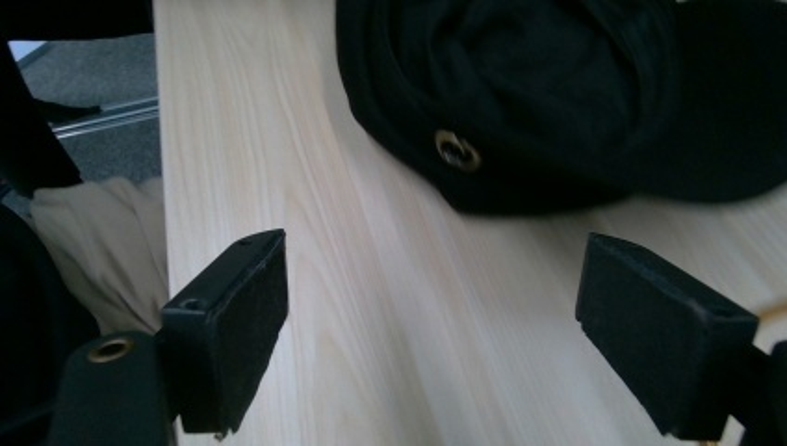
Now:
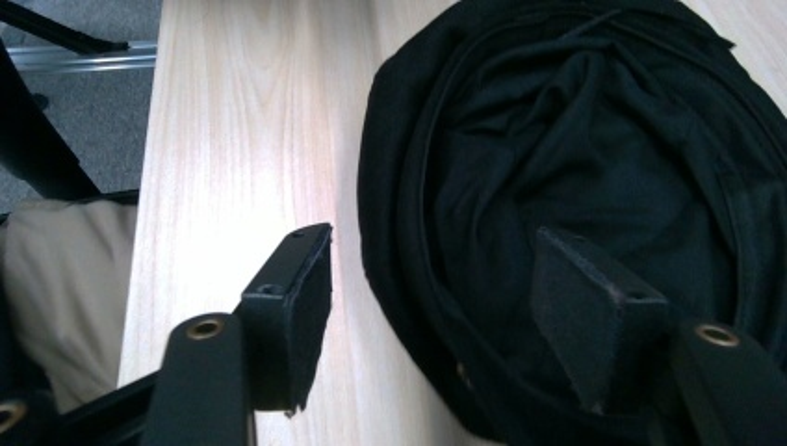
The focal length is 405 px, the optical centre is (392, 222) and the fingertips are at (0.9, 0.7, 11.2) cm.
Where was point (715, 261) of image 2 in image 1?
[620, 72]
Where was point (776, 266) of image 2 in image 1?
[661, 64]
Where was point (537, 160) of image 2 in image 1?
[470, 14]
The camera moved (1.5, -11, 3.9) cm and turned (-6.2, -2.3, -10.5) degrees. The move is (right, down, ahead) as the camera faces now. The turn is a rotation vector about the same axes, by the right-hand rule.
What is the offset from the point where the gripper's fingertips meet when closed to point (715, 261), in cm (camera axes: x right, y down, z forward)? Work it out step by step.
In image 1: (620, 72)
Lens distortion: small
Corrected for the turn = (620, 72) rotated by (6.2, 2.3, 10.5) degrees = (682, 65)
Parallax in y = 65 - 261 = -196 px
Pixels from centre = 65 - 222 = -157 px
Depth = (focal length × move down - pixels from centre × move ahead) / parallax = (405 × (-11) - (-157) × 3.9) / (-196) = (-4455 - (-612.3)) / (-196) = -3842.7 / (-196) = 19.6 cm
Right of the camera ≈ 15.8 cm
Down from the camera ≈ 1.9 cm
Offset = (right, down, depth) - fingertips = (15.8, 1.9, 19.6) - (0.9, 0.7, 11.2) = (14.9, 1.2, 8.4) cm
If I closed now, would that point be between the fingertips? no
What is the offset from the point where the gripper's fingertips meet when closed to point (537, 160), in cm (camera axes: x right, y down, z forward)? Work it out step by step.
In image 1: (470, 14)
Lens distortion: small
Corrected for the turn = (470, 14) rotated by (6.2, 2.3, 10.5) degrees = (536, -26)
Parallax in y = -26 - 160 = -186 px
Pixels from centre = -26 - 222 = -248 px
Depth = (focal length × move down - pixels from centre × move ahead) / parallax = (405 × (-11) - (-248) × 3.9) / (-186) = (-4455 - (-967.2)) / (-186) = -3487.8 / (-186) = 18.8 cm
Right of the camera = (x - centre x) × depth / focal length = (537 - 392) × 18.8 / 405 = 6.7 cm
Down from the camera = (y - centre y) × depth / focal length = (160 - 222) × 18.8 / 405 = -2.9 cm
Offset = (right, down, depth) - fingertips = (6.7, -2.9, 18.8) - (0.9, 0.7, 11.2) = (5.8, -3.6, 7.6) cm
If I closed now, would that point be between the fingertips? no
